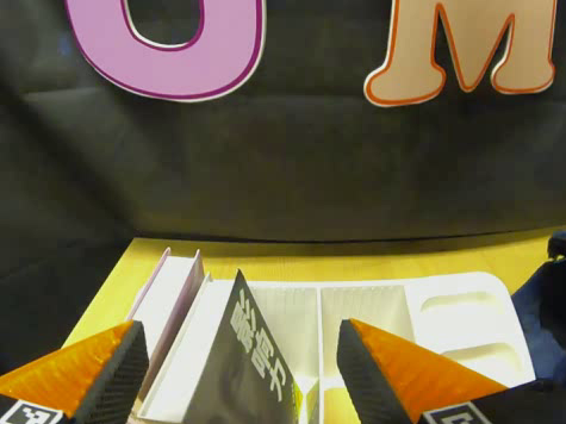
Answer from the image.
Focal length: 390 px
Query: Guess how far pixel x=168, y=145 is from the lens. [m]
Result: About 0.506 m from the camera.
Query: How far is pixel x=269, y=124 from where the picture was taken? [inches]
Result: Pixel x=269, y=124 sits about 19.1 in away.
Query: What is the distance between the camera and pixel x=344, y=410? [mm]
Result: I'd say 390 mm.
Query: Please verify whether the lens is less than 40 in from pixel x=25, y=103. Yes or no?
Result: yes
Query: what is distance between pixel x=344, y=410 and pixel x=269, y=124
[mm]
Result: ~418 mm
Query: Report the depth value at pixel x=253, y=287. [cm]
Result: I'd say 34.9 cm.
